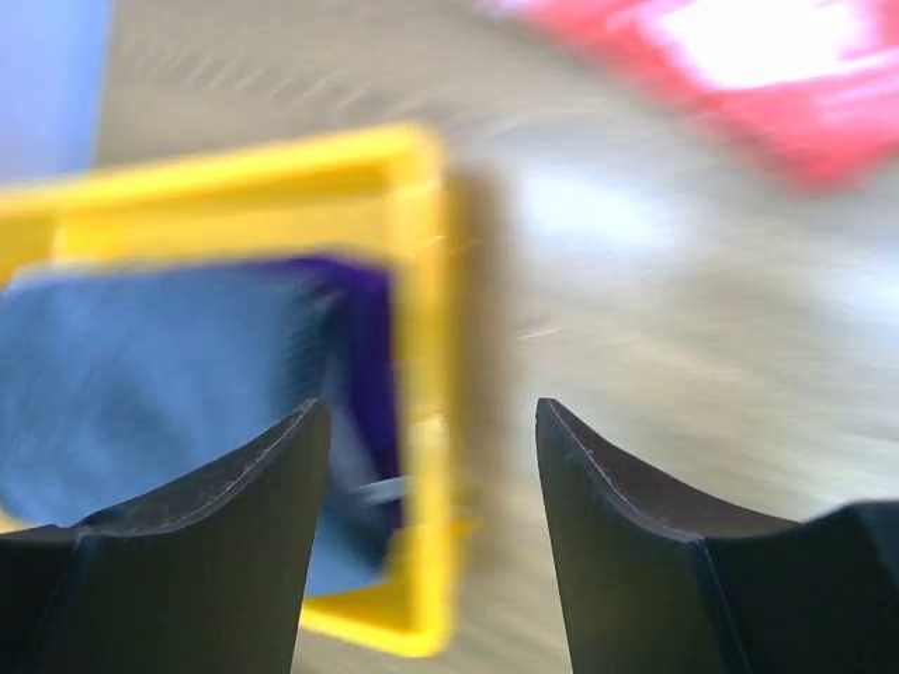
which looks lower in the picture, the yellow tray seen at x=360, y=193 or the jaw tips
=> The jaw tips
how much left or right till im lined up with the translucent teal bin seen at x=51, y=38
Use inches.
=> Left by 11.2 in
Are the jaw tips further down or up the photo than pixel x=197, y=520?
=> Up
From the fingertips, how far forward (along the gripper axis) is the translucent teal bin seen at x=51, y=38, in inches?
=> Roughly 13.6 in
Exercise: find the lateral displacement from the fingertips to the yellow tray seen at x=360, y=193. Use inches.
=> Left by 1.7 in
